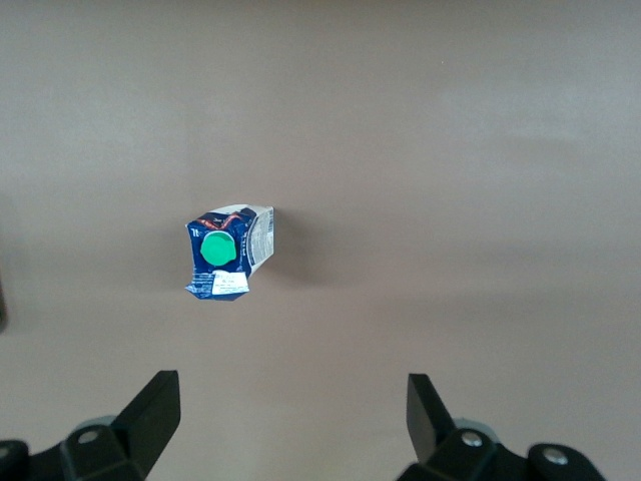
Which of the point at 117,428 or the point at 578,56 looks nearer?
the point at 117,428

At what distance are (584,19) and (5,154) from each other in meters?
0.823

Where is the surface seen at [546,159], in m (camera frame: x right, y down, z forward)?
(0.320, -0.118, 0.551)

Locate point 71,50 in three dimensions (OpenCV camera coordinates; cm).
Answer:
(-34.1, -26.0, 52.1)

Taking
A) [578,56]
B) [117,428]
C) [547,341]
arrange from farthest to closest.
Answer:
[547,341]
[578,56]
[117,428]

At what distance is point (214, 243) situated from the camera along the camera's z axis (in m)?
0.373

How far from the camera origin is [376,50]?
1.718ft

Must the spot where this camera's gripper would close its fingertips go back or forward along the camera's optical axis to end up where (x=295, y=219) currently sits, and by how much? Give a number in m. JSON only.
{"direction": "forward", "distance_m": 0.400}

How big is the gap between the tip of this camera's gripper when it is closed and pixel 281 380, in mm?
477

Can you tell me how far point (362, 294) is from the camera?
0.585 m

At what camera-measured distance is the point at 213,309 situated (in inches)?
23.15

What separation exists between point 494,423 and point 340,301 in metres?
0.329

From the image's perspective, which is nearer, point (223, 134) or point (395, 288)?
point (223, 134)

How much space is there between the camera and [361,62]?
0.526 meters

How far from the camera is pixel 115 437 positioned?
0.112m

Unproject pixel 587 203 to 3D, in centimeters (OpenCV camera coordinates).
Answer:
(38.7, -5.6, 56.2)

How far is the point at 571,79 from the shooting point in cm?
53.2

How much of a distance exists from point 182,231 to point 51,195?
195 mm

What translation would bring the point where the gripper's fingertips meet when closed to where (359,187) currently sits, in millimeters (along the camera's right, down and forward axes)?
(62, -137, 392)

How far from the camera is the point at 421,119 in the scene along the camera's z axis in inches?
21.26

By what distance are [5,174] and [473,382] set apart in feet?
2.512

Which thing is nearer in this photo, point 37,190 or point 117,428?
point 117,428

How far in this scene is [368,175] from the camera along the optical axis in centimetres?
55.3

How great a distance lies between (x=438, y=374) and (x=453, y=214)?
252 mm

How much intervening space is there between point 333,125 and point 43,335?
54.4 cm

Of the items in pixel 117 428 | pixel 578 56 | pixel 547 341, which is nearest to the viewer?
pixel 117 428

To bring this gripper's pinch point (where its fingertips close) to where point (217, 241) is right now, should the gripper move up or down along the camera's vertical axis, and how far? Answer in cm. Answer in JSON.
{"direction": "up", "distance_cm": 6.1}
